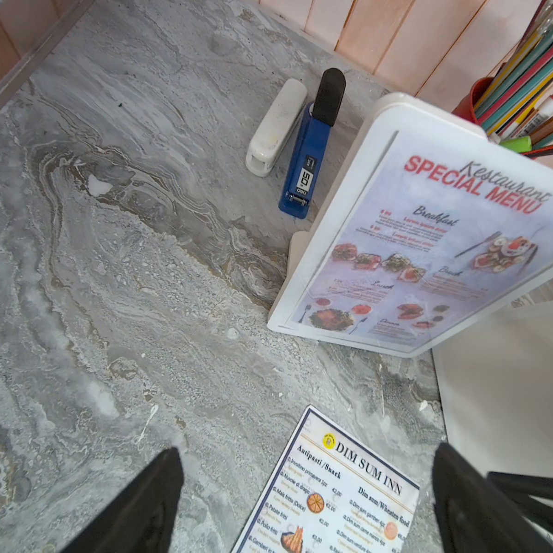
### If the hand keeps moving straight where it points, how far until the fingertips are level with the lilac SPECIAL MENU sheet at (446, 238)? No need to be exact.
That'd be 12 centimeters.

### what's the forward distance to the blue stapler at (304, 163) from the fingertips along the gripper's pointing direction
No need to be exact.
Close to 27 centimeters.

### Where does the blue stapler at (304, 163) lie vertically with respect to the gripper's line of approach, according to the wrist camera? No need to be exact.
Target offset 5 centimeters up.

